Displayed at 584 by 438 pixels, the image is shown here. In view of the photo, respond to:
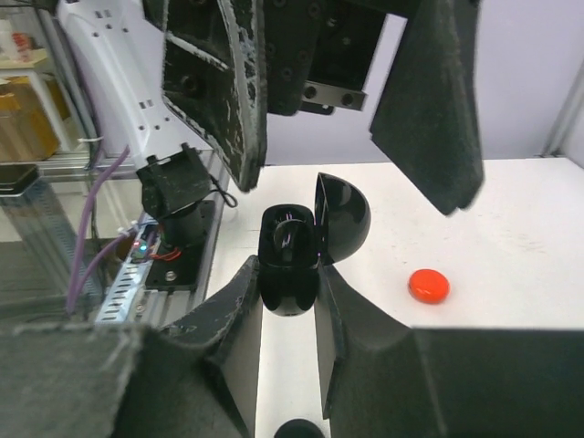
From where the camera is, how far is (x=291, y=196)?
63.8 cm

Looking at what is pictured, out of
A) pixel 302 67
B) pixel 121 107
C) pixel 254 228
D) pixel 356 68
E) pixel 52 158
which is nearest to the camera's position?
pixel 302 67

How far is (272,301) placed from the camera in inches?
4.95

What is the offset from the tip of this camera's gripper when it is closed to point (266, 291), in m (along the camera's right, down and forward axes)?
(-0.008, 0.007, -0.026)

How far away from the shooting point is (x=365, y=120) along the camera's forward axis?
2.499ft

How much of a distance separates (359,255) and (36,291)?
2.787ft

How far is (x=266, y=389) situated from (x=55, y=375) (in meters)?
0.36

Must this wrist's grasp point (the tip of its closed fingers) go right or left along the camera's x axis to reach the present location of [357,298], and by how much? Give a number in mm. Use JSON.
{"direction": "right", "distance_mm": 19}

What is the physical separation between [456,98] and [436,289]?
1.199 feet

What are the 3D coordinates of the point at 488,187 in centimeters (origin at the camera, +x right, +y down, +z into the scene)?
(36.1, -6.3, 65.2)

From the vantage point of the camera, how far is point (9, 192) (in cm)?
65.1

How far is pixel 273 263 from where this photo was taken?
120 mm

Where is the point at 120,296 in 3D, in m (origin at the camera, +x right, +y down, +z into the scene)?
(-0.227, 0.098, 0.465)

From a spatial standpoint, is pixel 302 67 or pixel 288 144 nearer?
pixel 302 67

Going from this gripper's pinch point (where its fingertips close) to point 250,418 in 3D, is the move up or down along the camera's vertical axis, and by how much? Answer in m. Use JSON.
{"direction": "down", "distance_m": 0.036}

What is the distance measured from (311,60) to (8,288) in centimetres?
106.8

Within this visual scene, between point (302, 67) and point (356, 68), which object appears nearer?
point (302, 67)

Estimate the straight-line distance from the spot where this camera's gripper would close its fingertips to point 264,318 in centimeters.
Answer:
29.8

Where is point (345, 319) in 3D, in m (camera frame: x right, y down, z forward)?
(0.012, 0.023, 0.082)

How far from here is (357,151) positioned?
2.643 ft

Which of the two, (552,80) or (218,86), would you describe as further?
(552,80)

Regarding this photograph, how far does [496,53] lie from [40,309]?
1156 mm

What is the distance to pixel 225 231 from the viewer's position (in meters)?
0.56

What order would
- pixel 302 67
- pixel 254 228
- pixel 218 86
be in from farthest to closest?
1. pixel 254 228
2. pixel 302 67
3. pixel 218 86

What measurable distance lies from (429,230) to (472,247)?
0.07 m

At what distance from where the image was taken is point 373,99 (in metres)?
0.73

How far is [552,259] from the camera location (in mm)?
499
